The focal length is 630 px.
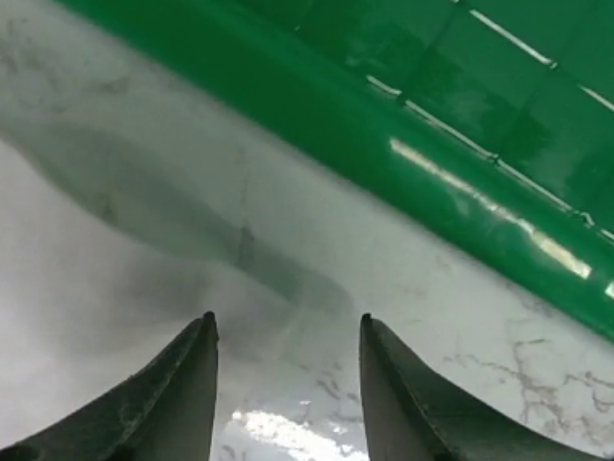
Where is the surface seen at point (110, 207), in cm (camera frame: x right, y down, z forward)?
(-4.8, -0.5, 15.3)

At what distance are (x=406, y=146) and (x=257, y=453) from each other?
8.8cm

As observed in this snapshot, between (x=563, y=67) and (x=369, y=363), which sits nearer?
(x=369, y=363)

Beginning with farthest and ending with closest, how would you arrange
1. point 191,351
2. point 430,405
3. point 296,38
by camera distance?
1. point 296,38
2. point 191,351
3. point 430,405

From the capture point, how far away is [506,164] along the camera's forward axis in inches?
6.06

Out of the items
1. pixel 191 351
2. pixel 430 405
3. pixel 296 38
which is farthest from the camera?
pixel 296 38

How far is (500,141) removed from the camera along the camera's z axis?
0.153 metres

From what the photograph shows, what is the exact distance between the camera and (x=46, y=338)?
0.516 feet

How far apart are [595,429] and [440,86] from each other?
0.100 metres

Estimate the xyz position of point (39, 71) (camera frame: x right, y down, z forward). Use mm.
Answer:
(-63, -37, 147)

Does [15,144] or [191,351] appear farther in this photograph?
[15,144]

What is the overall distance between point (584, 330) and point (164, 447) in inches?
4.70

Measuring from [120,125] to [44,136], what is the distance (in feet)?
0.060

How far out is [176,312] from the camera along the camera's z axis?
15.8 cm

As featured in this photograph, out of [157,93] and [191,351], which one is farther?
[157,93]

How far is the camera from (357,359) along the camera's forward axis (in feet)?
0.531

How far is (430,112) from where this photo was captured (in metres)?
0.151

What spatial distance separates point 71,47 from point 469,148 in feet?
0.317

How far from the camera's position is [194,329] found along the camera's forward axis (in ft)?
0.443

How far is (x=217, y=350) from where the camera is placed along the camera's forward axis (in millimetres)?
145

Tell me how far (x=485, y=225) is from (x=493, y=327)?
27 millimetres

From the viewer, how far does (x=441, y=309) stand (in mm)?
161

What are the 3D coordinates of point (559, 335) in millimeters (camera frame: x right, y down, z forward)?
(65, 27, 163)
